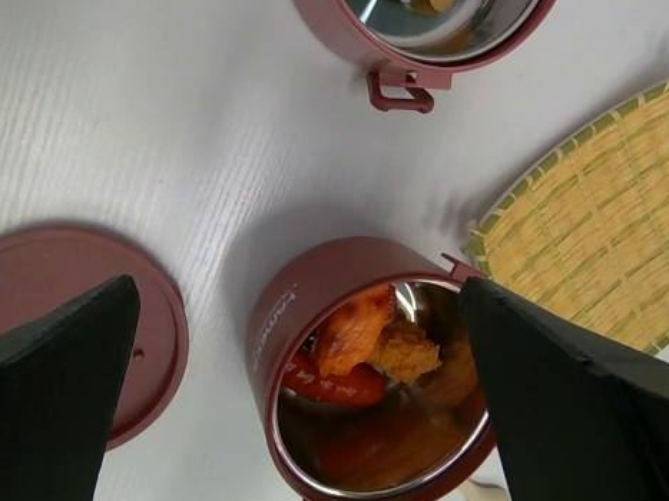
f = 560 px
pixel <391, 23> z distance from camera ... 32.7 centimeters.
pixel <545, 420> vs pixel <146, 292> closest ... Pixel <545, 420>.
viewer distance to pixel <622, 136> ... 40.2 centimeters.
